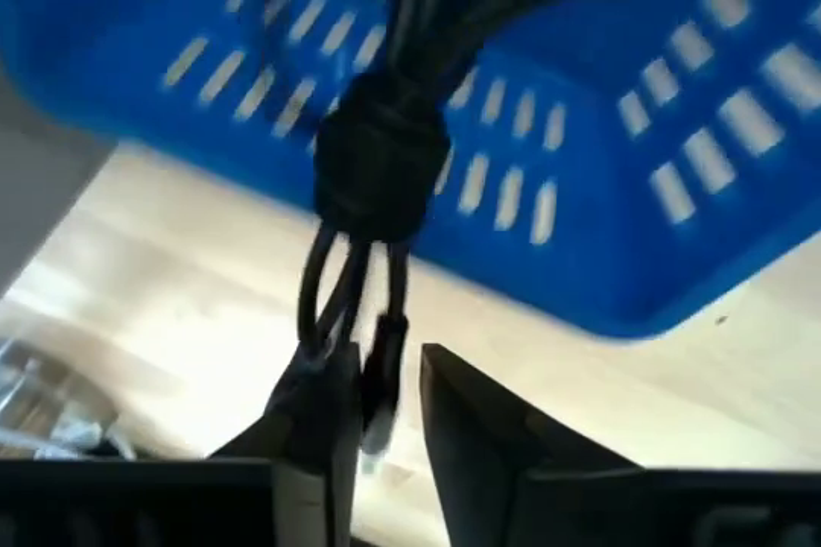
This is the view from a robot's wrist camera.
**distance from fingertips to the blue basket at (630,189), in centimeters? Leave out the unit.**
5.9

